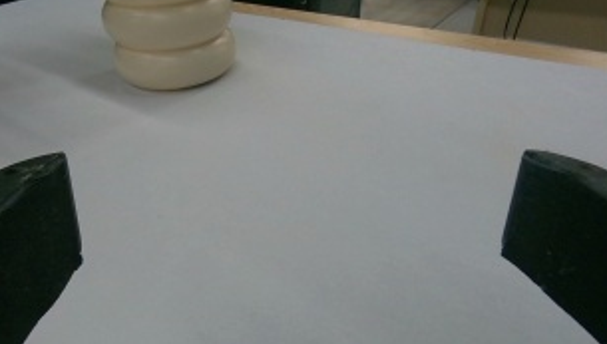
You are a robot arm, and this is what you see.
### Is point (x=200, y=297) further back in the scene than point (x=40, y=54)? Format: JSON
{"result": false}

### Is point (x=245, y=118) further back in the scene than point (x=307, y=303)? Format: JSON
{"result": true}

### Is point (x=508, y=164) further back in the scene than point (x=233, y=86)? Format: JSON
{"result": false}

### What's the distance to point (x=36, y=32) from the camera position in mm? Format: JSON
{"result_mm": 472}

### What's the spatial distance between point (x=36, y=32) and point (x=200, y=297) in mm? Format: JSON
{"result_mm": 452}

